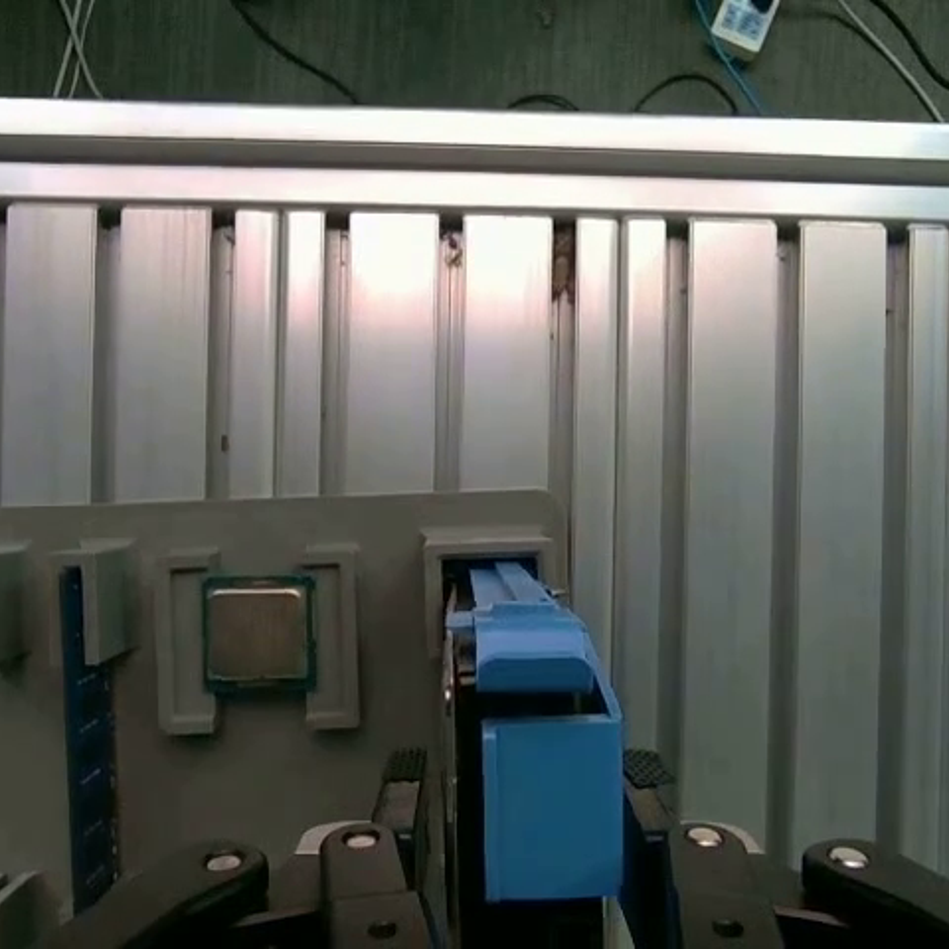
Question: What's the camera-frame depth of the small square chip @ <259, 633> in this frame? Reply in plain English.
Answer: Around 25.1 centimeters.

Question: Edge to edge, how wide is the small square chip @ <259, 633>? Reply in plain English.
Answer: That'd be about 3.6 centimeters.

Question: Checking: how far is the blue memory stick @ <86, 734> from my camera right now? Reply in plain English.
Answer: Maybe 24.4 centimeters.

